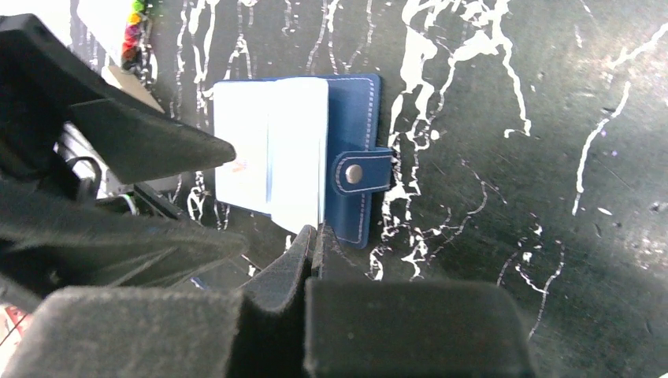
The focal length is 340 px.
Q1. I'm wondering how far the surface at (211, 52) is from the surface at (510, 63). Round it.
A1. I'd say 0.24 meters.

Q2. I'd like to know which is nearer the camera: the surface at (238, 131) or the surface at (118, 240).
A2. Closer: the surface at (118, 240)

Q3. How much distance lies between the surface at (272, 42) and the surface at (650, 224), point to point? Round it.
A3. 0.23 meters or so.

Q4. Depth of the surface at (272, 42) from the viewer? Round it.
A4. Roughly 0.24 meters.

